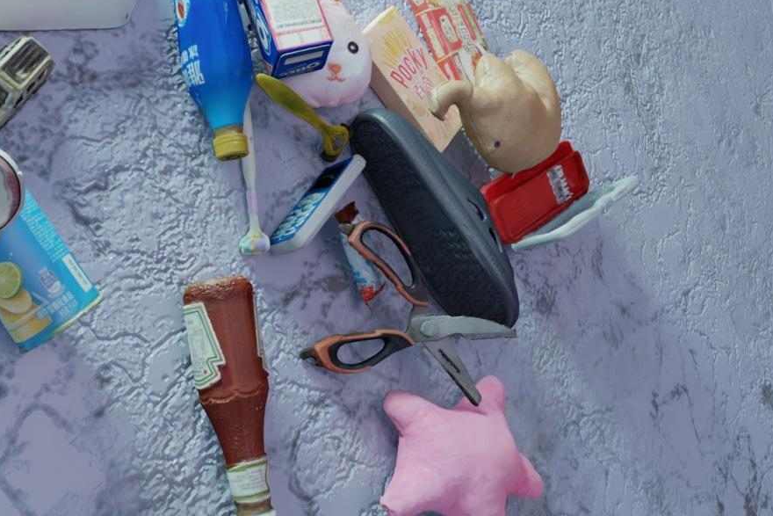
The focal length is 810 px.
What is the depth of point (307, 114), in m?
0.752
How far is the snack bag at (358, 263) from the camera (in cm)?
78.4
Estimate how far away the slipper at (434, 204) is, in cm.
82.3
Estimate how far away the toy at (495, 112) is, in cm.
91.5
